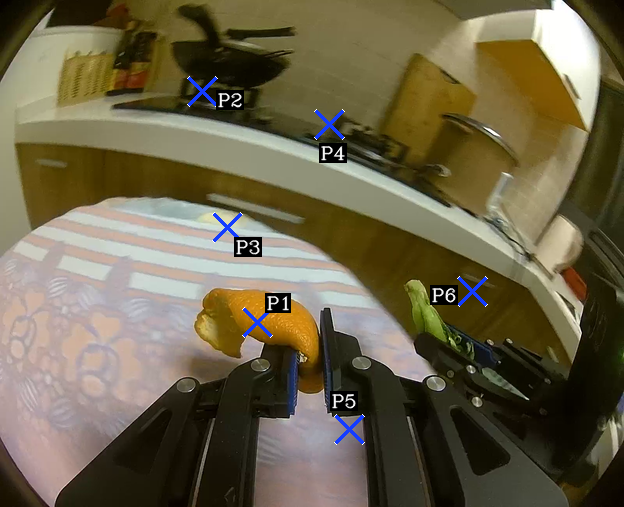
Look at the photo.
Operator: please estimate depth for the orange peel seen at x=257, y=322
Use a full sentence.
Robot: The camera sees the orange peel seen at x=257, y=322 at a depth of 0.094 m.
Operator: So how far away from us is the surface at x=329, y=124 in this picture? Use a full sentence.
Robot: The camera sees the surface at x=329, y=124 at a depth of 0.771 m.
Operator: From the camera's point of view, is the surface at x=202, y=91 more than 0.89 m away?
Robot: No
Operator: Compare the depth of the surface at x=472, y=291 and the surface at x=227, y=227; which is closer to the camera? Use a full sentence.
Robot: Looking at the surface at x=472, y=291 and the surface at x=227, y=227, what sits nearer the lens is the surface at x=227, y=227.
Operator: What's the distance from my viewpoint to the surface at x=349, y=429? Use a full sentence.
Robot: In this image, the depth of the surface at x=349, y=429 is roughly 0.159 m.
